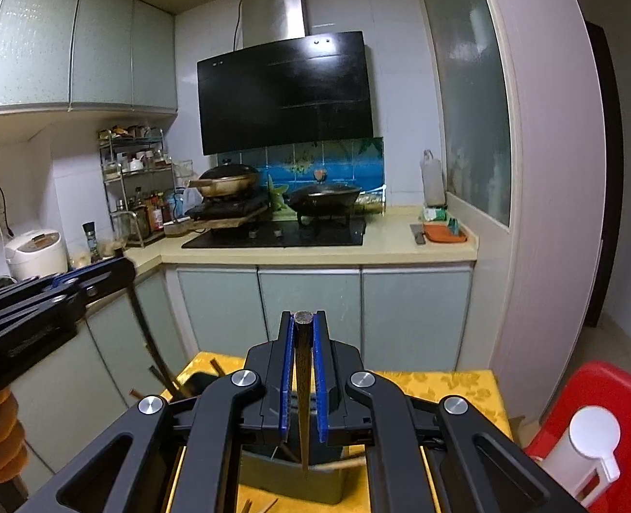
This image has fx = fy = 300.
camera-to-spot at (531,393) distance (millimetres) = 711
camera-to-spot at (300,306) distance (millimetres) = 1069
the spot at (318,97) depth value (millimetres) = 1204
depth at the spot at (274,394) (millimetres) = 76
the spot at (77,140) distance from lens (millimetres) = 965
